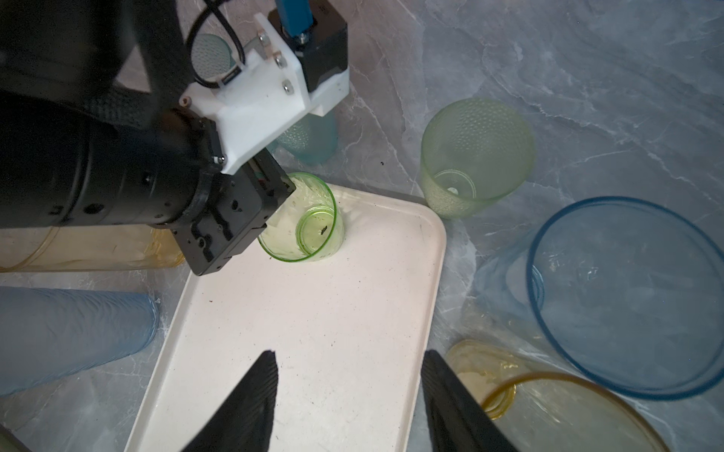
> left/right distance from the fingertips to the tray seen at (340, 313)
1.1 cm left
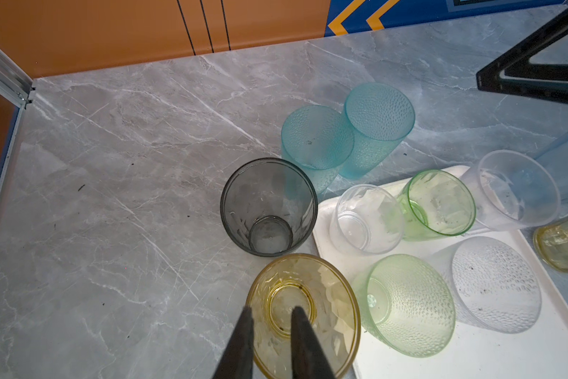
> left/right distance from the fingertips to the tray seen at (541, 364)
31.0 cm right
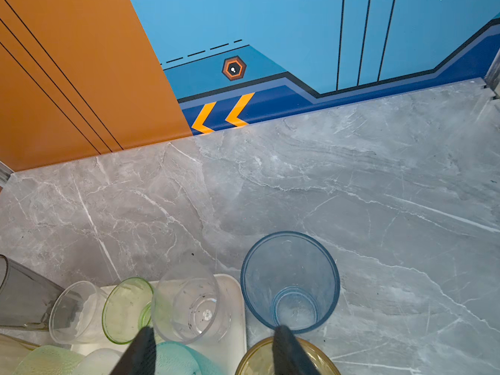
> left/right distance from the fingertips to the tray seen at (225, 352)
1.2 cm right
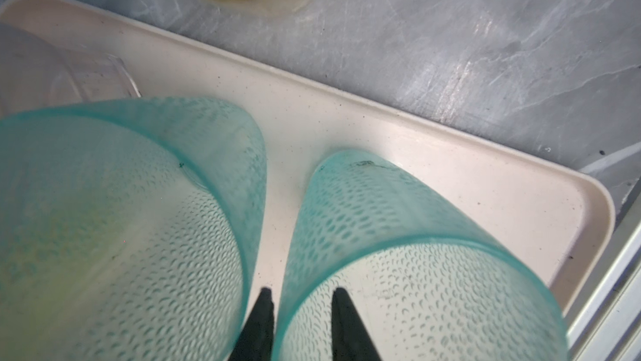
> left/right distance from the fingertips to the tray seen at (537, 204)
15.4 cm right
